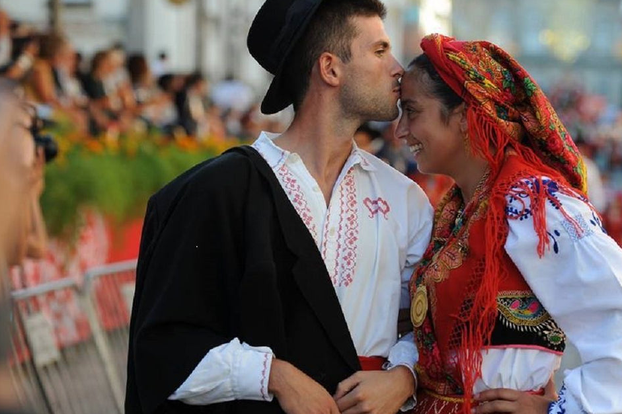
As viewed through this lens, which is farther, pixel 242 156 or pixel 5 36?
pixel 5 36

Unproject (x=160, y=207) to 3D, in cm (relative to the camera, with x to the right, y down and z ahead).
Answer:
(-40, 0, 285)

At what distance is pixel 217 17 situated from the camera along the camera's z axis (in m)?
25.1

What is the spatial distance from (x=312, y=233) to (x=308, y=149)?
0.89ft

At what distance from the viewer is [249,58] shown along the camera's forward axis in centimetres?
2891

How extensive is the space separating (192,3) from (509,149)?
2000 cm

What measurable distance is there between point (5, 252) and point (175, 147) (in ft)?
26.1

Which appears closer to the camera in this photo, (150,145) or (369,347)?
(369,347)

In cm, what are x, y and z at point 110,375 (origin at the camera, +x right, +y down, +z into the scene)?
(-112, 94, 594)

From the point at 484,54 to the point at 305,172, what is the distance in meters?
0.58

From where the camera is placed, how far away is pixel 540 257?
2.69 m

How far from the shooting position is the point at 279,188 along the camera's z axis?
286 cm

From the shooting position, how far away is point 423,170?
312 centimetres

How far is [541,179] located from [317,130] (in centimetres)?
65

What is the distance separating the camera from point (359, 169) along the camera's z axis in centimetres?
310

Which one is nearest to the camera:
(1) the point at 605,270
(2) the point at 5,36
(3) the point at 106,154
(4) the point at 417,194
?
(1) the point at 605,270

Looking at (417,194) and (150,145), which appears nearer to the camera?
(417,194)

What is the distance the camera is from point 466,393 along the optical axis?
276 cm

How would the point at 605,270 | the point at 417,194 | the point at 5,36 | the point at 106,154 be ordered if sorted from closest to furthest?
the point at 605,270, the point at 417,194, the point at 106,154, the point at 5,36

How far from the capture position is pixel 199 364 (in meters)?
2.65

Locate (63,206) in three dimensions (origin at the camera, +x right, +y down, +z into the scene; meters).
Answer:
(-1.62, -0.01, 7.01)

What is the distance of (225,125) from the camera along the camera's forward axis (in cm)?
1531

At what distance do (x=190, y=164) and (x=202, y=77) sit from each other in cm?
473
